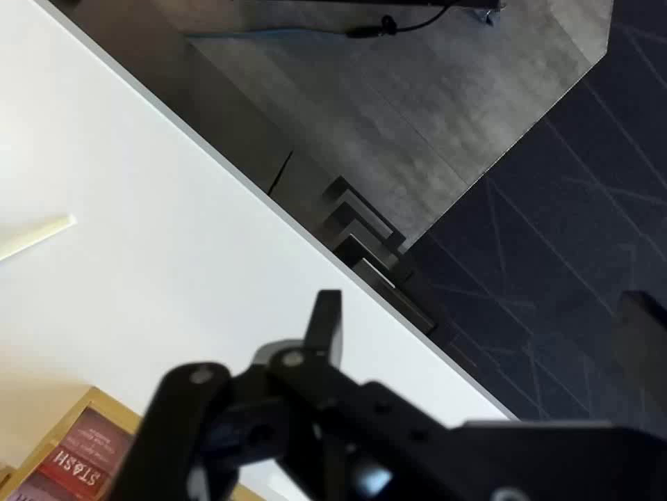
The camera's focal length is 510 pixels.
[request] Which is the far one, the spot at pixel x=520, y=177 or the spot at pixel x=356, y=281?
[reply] the spot at pixel x=520, y=177
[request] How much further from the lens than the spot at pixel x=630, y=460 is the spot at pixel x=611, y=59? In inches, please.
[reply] 46.8 in
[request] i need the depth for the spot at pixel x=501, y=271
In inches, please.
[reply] 57.7 in
